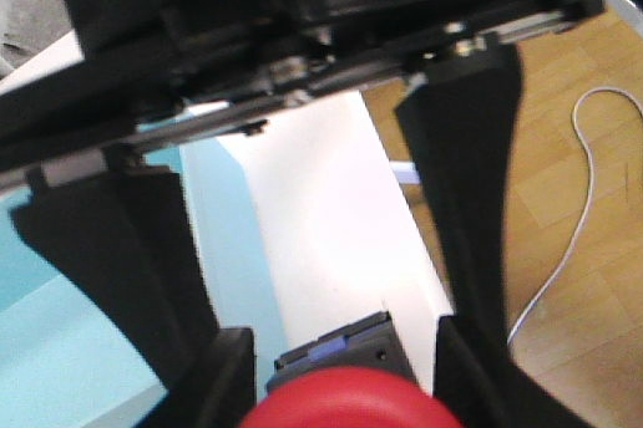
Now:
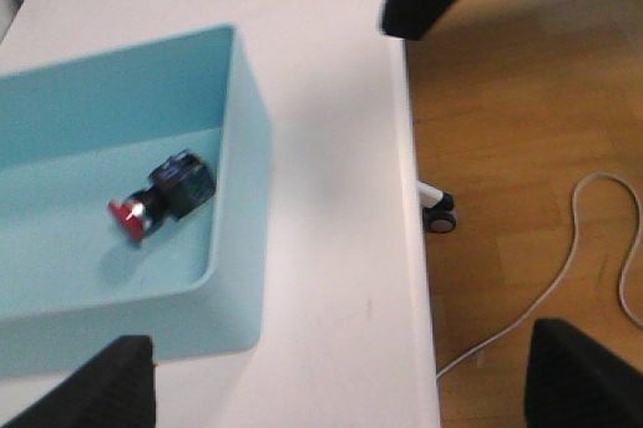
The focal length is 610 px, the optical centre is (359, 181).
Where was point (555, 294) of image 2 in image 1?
[589, 219]
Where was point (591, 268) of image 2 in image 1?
[615, 182]
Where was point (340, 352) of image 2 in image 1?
hidden
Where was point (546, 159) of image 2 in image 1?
[534, 95]
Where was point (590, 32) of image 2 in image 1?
out of view
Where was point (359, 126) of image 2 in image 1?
[325, 139]
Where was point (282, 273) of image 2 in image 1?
[301, 303]
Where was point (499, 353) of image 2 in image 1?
[558, 296]
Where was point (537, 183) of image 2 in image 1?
[534, 121]
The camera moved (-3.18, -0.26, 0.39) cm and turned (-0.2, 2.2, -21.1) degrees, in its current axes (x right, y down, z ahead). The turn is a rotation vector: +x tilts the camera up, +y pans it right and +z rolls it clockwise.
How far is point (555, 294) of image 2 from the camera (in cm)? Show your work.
Same point in image 1: (589, 219)
Lens distortion: small
With the camera's turn undone = (589, 219) rotated by (0.2, -2.2, 21.1) degrees = (535, 291)
Shift in x = 535 - 555 = -20 px
Pixels from centre = 535 - 359 = 176 px
Depth = (focal length * move right - pixels from centre * move ahead) / shift = (610 * (-3.18) - 176 * 0.39) / (-20) = (-1939.8 - 68.64) / (-20) = -2008.44 / (-20) = 100.4 cm
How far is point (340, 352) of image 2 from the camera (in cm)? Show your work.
Same point in image 1: hidden, so can't triangulate
Depth ~ 38.3 cm
